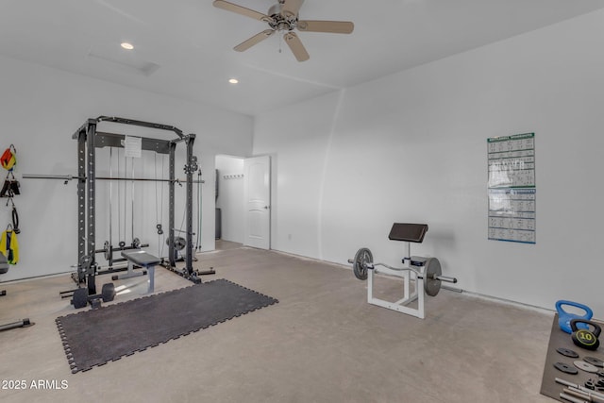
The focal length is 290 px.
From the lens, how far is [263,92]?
16.6 ft

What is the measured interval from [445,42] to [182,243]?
4.57m

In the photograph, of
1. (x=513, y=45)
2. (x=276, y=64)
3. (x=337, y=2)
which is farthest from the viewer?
(x=276, y=64)

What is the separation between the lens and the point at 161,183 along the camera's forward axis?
17.3 feet

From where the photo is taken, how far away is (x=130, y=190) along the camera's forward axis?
4910 mm

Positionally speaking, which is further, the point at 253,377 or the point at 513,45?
the point at 513,45

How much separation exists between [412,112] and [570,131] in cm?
170

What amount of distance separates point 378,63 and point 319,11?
4.63 ft

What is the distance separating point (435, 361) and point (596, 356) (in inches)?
49.1

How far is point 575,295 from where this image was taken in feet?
9.48

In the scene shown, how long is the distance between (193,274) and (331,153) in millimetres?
2910

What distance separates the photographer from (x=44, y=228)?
13.5 ft

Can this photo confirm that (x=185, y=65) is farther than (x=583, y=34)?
Yes

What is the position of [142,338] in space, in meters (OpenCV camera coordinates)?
(-1.31, 1.13, 2.41)

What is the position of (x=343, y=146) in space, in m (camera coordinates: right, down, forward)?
(0.70, -0.92, 4.89)

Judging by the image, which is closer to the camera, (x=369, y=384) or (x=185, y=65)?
(x=369, y=384)

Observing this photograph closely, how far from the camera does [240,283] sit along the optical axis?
3.90 meters

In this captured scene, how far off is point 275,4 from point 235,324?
2.94 meters

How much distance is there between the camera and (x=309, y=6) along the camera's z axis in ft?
8.98

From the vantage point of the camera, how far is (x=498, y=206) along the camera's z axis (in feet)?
11.0

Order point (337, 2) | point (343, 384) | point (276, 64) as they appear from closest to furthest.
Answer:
point (343, 384)
point (337, 2)
point (276, 64)

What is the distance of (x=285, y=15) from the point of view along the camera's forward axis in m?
2.45

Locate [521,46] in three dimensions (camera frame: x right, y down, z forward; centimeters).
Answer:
(240, -170, 321)
